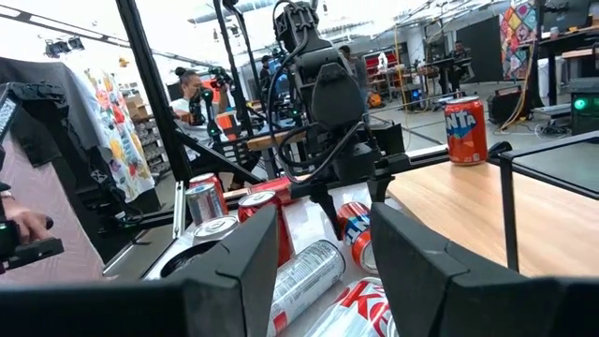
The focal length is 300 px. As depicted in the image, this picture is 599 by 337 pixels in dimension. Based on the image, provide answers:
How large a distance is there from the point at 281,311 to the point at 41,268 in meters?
2.698

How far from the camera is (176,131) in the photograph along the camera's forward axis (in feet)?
2.470

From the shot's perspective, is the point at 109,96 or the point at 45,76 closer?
the point at 45,76

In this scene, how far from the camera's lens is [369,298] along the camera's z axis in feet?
0.877

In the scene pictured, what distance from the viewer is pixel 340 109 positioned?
357 millimetres

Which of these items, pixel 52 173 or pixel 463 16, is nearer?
pixel 52 173

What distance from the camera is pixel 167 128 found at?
750mm

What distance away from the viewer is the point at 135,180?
3171 mm

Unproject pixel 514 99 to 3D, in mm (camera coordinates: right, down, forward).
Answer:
(2761, -888, 3853)

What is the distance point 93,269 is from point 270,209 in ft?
10.886

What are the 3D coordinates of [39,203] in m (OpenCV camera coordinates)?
(-1.948, 0.261, 2.250)

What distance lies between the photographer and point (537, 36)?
3.582 meters

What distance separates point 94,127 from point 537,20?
4.905 meters

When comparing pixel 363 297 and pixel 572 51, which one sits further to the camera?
pixel 572 51

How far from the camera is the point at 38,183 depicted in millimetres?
2262

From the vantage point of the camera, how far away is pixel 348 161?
37.8 centimetres

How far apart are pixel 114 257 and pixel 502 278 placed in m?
3.627
